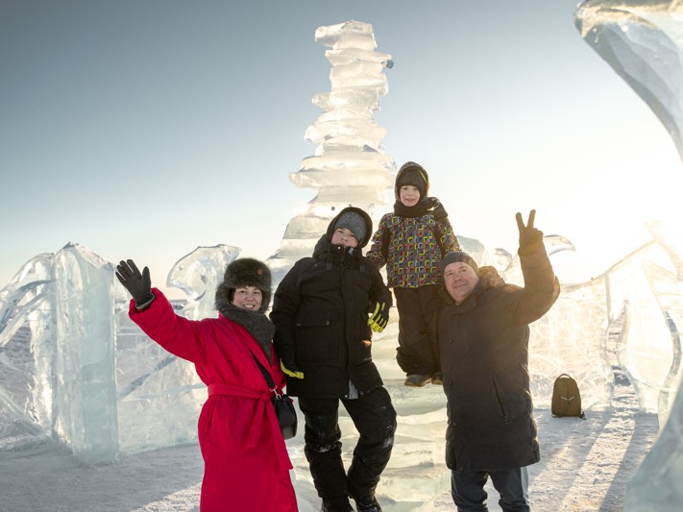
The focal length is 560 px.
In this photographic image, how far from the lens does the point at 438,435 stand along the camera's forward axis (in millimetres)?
4851

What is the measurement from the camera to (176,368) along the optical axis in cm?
836

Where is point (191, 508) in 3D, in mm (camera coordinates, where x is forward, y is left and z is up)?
(5521, 1466, -2472)

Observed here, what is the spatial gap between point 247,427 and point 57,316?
18.7 ft

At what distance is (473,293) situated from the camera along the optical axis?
3355 mm

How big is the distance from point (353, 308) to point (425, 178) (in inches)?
44.1

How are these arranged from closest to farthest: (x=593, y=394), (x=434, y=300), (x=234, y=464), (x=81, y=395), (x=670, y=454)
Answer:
(x=670, y=454) < (x=234, y=464) < (x=434, y=300) < (x=81, y=395) < (x=593, y=394)

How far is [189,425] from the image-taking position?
8.47 metres

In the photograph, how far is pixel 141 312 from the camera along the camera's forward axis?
2832mm

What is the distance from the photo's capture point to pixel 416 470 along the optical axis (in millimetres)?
4731

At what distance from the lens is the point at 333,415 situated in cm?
358

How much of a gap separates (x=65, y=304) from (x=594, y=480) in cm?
682

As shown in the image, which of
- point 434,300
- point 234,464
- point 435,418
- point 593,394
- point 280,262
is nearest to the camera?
point 234,464

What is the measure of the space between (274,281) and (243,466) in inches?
119

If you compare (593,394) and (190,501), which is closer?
(190,501)

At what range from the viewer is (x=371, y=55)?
654 cm

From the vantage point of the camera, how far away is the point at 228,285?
3.45 metres

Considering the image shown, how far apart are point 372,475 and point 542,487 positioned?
10.2ft

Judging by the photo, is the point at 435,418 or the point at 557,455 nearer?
the point at 435,418

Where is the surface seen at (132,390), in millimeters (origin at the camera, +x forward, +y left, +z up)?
(7948, 2948, -1893)

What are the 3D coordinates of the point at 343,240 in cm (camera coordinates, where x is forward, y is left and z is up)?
(377, -1, 10)

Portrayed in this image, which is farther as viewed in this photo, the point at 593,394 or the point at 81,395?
the point at 593,394

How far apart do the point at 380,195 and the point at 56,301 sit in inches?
189
